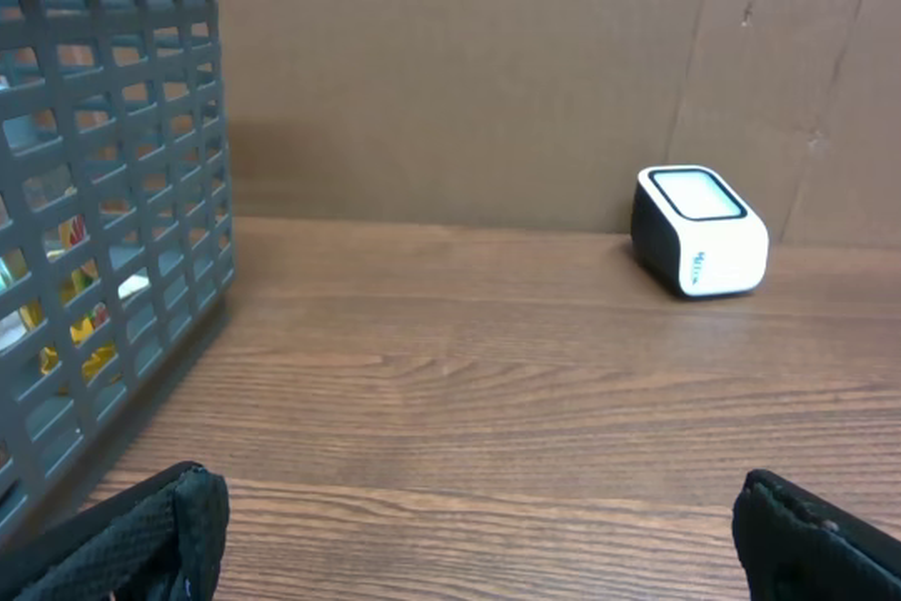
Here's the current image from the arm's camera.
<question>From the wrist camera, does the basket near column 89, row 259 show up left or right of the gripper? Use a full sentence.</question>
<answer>Relative to my fingers, the basket near column 89, row 259 is on my left.</answer>
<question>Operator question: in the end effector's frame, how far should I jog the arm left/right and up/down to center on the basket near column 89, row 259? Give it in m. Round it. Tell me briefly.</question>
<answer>Move 0.18 metres to the left and 0.02 metres down.</answer>
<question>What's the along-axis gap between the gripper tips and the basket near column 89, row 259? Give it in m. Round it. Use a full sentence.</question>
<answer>Depth-wise, along the approach, the basket near column 89, row 259 lies in front of the fingers by 0.16 metres.</answer>
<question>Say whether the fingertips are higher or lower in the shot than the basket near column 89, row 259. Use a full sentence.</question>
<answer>In the shot, the fingertips appear lower than the basket near column 89, row 259.</answer>
